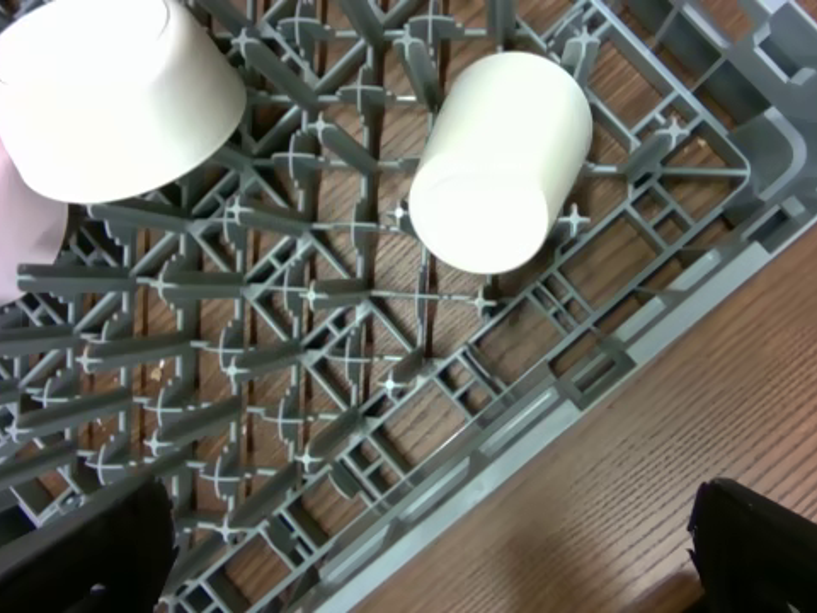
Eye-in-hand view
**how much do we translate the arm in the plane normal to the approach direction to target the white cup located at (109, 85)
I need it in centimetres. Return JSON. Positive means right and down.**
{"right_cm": -14.2, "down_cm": -5.9}

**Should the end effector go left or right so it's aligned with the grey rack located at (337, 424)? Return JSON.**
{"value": "left"}

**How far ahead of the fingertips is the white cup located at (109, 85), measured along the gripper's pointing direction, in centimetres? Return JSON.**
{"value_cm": 18.3}

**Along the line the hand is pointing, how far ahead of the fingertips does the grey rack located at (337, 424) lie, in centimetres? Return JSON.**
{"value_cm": 16.8}

